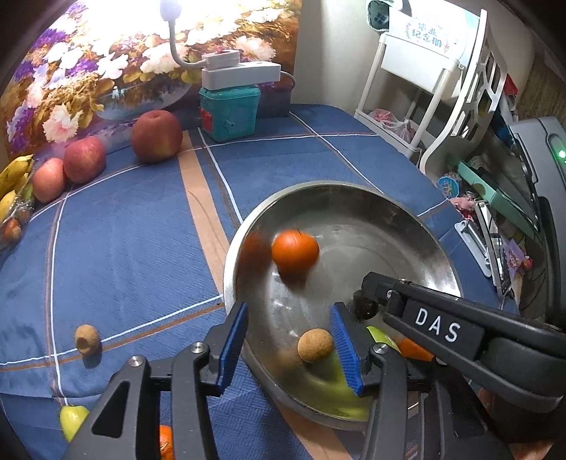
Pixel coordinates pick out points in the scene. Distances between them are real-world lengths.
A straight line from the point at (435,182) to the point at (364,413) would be 0.463 m long.
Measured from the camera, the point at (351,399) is 0.129 m away.
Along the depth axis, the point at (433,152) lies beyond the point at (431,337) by 0.294 m.
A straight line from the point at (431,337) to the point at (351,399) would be 0.118 m long.
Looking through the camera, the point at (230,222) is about 0.204 m away.
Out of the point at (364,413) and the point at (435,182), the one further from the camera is the point at (435,182).
